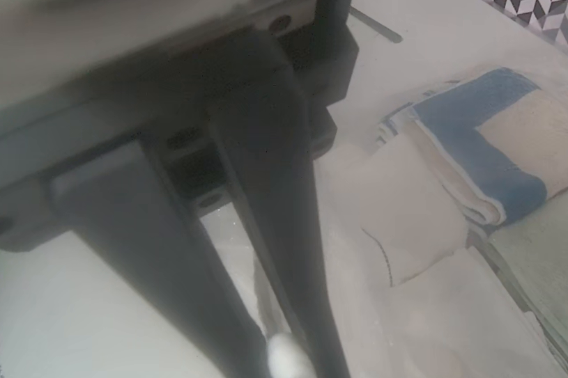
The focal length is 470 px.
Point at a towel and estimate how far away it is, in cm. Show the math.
Location: (509, 145)
Edges: (444, 85), (556, 193)
Size in the image = √((556 - 444)² + (193 - 85)²) = 156 px
Actual size ≈ 17.4 cm
Distance from the camera = focal length × actual size / size in the image = 470 × 17.4 / 156 = 52.4 cm
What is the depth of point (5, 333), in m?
0.384
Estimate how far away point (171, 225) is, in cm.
9.5
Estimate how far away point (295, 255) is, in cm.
10.8
